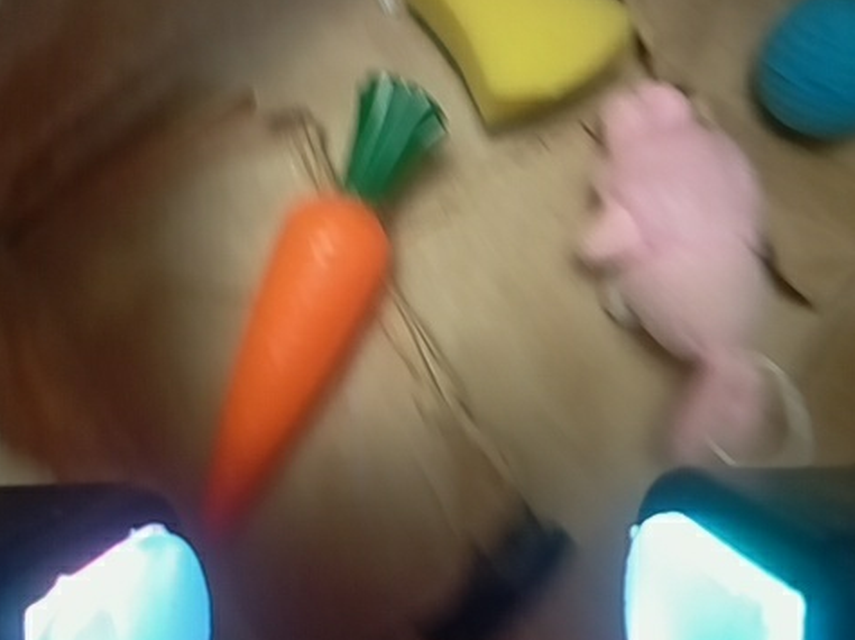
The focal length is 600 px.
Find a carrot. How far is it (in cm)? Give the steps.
Pixel: (327, 269)
Endpoints: (226, 527), (402, 81)
Size in pixels = √((402 - 226)² + (527 - 81)²) = 479 px
Actual size ≈ 13.0 cm
Depth = focal length · actual size / size in pixels = 600 · 13.0 / 479 = 16.3 cm
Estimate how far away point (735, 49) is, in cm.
17.8
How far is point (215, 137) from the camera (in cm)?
17.3
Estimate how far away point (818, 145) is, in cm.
17.7
